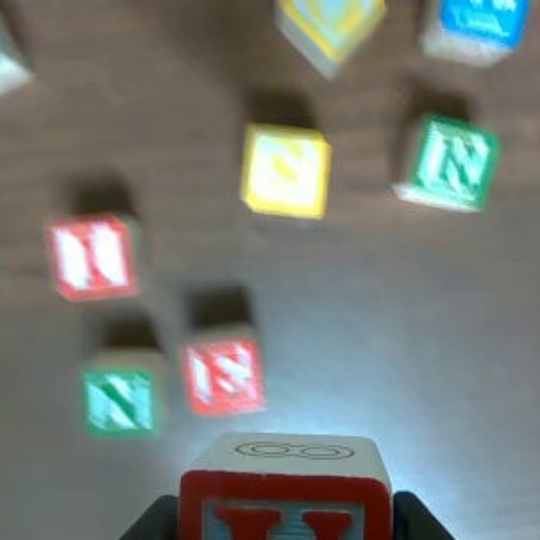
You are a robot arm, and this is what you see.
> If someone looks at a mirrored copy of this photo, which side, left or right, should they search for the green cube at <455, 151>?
Left.
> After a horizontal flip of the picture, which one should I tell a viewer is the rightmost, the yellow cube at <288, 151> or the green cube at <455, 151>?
The yellow cube.
